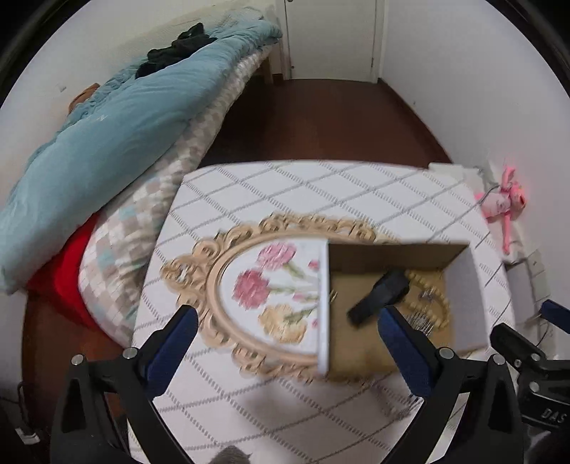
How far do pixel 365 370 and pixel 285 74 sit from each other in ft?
7.337

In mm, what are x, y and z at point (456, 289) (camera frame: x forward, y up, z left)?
(201, -57, -205)

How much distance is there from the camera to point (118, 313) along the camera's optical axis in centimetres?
24.6

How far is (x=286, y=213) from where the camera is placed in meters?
0.302

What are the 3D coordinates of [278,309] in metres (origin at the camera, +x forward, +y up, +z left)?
(0.237, -0.075, 0.009)

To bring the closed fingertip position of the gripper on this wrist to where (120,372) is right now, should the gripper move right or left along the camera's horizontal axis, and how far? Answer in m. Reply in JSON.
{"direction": "left", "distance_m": 0.058}

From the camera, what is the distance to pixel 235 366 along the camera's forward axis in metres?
0.205

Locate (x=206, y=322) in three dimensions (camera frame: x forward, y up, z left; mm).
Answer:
(232, -93, 93)

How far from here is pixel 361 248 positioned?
0.201 meters

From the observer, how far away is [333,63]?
1493 millimetres

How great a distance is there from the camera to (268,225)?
294mm

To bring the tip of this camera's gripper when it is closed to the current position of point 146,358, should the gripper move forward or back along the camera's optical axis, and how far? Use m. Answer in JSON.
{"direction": "back", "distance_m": 0.070}

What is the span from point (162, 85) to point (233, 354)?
0.535 meters

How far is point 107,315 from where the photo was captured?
9.37 inches

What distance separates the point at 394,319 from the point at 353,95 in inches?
74.89

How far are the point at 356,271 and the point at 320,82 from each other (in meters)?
2.059

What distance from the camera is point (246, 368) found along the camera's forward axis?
20.4 centimetres

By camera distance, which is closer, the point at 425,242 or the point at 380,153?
the point at 425,242

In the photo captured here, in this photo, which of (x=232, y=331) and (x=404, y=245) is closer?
(x=404, y=245)

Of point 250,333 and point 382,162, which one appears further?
point 382,162

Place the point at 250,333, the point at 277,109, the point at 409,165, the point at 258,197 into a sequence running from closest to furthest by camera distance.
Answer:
the point at 250,333, the point at 258,197, the point at 409,165, the point at 277,109

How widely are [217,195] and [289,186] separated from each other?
0.376 ft

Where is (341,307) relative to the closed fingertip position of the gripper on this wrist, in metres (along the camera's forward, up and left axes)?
(0.100, -0.038, -0.061)

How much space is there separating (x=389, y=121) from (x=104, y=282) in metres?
1.651

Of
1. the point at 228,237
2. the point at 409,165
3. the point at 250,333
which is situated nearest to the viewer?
the point at 250,333

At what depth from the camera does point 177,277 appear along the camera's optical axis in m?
0.263

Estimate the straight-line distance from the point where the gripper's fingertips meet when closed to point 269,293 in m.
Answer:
0.120
